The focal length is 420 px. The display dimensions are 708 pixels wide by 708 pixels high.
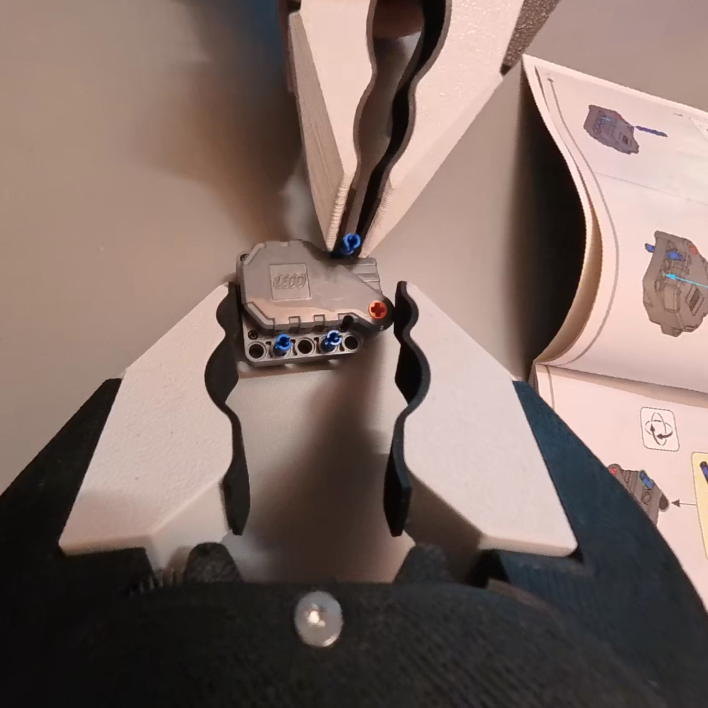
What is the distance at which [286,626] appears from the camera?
5.1 centimetres

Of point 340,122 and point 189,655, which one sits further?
point 340,122

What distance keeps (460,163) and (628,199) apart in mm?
68

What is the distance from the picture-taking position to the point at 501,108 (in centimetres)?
21.1

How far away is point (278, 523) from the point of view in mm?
138

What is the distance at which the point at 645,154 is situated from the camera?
0.198 m

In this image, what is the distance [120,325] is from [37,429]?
4.0cm

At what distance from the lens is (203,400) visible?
0.274 ft

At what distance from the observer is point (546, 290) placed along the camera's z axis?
0.190 metres

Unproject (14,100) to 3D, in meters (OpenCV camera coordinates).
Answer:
(-0.131, -0.099, 0.144)

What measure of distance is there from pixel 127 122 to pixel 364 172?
0.324ft

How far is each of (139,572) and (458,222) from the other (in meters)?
0.173

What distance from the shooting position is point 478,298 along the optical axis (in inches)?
7.06

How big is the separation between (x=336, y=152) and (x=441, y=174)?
0.294 feet

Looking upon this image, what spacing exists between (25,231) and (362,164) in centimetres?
13.3

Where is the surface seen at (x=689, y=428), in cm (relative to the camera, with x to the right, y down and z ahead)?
(13.5, 2.8, 18.7)

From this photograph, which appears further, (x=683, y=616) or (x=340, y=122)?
(x=340, y=122)

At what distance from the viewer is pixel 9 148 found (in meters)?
0.140

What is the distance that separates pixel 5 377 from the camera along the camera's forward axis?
0.408ft

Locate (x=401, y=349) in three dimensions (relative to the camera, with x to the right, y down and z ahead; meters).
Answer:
(0.011, -0.002, 0.107)
